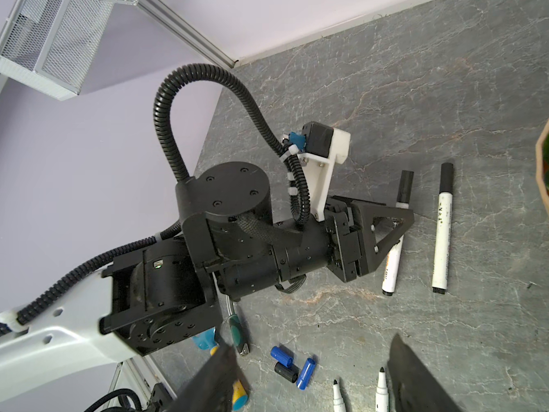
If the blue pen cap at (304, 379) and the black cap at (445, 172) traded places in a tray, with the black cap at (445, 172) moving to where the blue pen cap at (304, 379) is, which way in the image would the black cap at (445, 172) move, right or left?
Left.

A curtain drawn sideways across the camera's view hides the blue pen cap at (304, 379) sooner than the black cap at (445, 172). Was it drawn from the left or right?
Left.

